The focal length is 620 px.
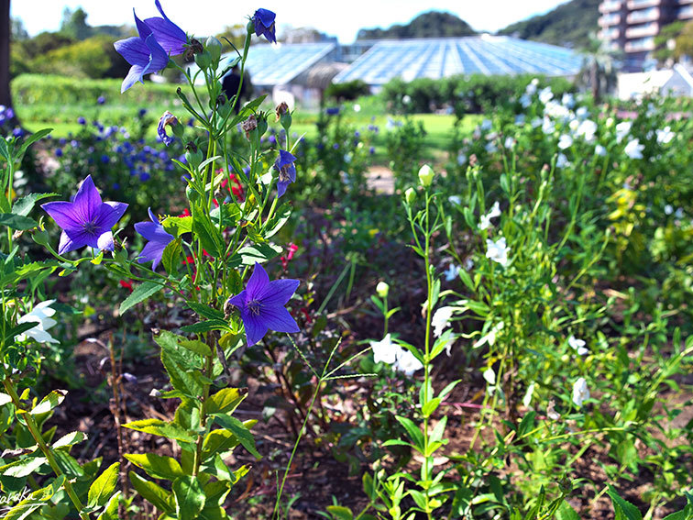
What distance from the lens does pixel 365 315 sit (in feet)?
8.37

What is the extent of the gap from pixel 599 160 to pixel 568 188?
1.97 feet

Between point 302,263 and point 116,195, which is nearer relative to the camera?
point 302,263

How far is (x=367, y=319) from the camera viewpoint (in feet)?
8.38

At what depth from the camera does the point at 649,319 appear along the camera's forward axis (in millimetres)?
2727

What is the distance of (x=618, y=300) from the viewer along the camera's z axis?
304 centimetres

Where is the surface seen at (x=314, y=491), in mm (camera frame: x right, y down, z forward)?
(-89, 649, 1731)

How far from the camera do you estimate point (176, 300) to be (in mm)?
1920

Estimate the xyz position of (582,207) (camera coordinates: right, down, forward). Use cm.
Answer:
(109, -24, 284)

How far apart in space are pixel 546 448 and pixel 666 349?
46.1 inches

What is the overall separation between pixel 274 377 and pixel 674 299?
1.75 meters

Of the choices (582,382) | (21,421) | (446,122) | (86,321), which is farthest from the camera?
(446,122)

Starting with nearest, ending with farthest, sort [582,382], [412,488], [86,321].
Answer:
[582,382], [412,488], [86,321]

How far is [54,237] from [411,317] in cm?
183

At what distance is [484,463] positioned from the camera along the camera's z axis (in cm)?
152

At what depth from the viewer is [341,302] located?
2574mm

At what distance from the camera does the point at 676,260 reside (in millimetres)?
3148

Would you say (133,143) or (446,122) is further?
(446,122)

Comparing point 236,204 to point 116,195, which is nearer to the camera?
point 236,204

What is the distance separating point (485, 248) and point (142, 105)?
1842 centimetres

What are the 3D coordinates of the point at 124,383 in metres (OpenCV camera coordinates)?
(-0.77, 0.43, 2.13)

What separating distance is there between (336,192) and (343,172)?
0.33 metres

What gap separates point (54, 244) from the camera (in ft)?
10.1
